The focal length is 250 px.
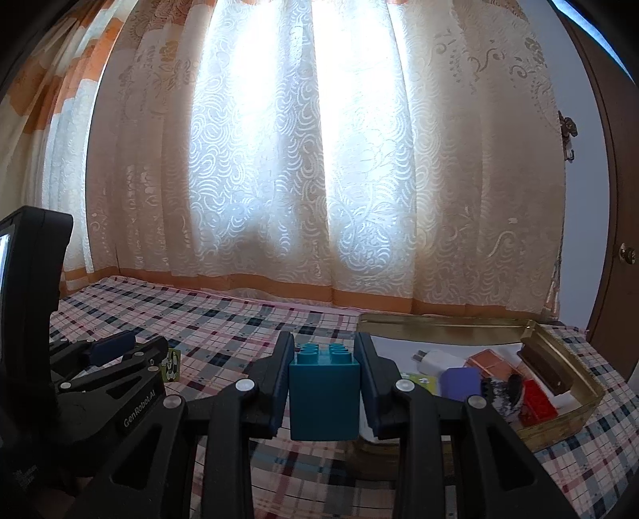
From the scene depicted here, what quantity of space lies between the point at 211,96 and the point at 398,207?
1.314 feet

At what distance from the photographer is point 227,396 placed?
0.069m

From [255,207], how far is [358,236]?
20.3 centimetres

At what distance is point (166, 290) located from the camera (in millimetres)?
456

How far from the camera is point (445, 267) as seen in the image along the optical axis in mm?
381

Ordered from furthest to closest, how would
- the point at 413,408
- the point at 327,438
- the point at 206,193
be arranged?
1. the point at 206,193
2. the point at 327,438
3. the point at 413,408

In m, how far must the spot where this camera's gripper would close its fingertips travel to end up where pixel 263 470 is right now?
0.123

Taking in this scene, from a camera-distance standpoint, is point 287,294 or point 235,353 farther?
point 287,294

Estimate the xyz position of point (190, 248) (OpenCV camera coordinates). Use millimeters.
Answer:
(-269, -55, 449)

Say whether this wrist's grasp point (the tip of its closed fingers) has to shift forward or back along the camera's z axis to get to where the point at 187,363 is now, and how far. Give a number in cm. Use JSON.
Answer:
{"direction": "forward", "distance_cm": 12.6}

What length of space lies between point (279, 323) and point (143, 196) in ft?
1.417

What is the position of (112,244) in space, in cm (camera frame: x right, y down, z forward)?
(-58.4, -8.4, 49.1)

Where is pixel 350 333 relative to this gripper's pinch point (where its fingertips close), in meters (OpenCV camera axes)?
(0.040, 0.049, 0.226)

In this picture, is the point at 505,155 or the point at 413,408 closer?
the point at 413,408

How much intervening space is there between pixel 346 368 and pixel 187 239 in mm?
462

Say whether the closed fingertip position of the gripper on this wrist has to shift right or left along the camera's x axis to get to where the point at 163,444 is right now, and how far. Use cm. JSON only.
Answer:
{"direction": "left", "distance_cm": 4.5}

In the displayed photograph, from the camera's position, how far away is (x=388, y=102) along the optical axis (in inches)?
11.86

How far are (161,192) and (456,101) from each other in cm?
57.7

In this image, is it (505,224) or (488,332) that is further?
(505,224)

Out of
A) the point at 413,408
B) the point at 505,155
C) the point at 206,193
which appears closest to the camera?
the point at 413,408

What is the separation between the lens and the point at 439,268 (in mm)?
384

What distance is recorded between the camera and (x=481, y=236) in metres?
0.349

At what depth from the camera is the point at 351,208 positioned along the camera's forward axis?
37.8 cm

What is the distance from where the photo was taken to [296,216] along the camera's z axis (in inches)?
15.34

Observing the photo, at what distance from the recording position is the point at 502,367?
0.219m

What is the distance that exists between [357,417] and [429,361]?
0.187 metres

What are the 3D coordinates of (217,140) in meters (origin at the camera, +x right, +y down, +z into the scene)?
(-0.194, -0.249, 0.375)
